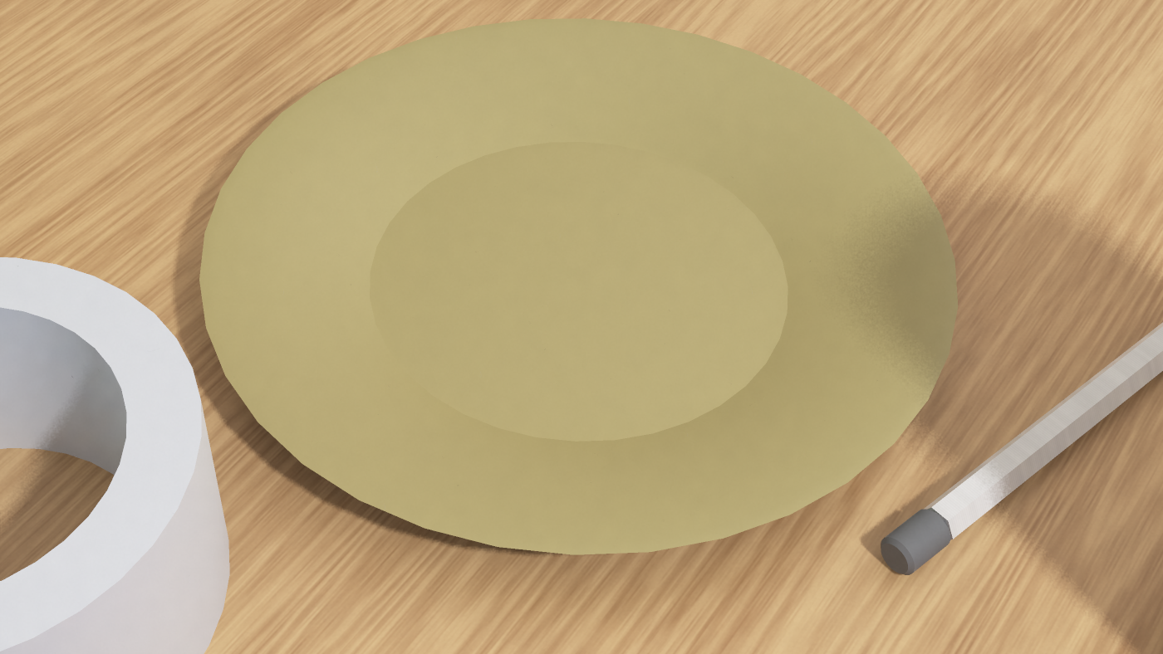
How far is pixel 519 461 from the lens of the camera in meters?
0.386

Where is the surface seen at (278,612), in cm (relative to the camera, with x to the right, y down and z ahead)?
(-6.5, 6.2, 36.7)

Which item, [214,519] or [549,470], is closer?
[214,519]

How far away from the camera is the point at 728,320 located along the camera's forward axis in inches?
16.73

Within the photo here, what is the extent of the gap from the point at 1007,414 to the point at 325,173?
18.4cm

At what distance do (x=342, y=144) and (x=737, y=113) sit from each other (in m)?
0.108

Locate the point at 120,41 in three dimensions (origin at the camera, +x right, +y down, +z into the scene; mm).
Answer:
(-135, -84, 499)

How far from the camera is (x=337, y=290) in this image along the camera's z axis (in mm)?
423

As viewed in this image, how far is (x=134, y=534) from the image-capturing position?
0.321 m

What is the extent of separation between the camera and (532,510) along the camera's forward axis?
1.218 feet

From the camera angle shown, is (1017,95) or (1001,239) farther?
(1017,95)

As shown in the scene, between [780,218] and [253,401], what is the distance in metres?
0.148

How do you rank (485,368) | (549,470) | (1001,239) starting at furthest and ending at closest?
(1001,239), (485,368), (549,470)

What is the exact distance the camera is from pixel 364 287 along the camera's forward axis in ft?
1.403

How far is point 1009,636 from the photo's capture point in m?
0.369

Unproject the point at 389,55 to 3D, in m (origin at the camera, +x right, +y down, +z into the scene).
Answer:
(-0.054, -0.076, 0.474)

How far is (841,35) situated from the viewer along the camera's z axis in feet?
1.683

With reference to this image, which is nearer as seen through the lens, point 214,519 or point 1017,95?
point 214,519

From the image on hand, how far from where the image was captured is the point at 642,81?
0.476m

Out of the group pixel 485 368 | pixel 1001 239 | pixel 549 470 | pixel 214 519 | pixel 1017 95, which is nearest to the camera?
pixel 214 519

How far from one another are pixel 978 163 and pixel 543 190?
0.123 meters

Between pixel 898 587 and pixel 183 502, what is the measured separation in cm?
15.7

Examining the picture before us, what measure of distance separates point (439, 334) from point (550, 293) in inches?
1.22
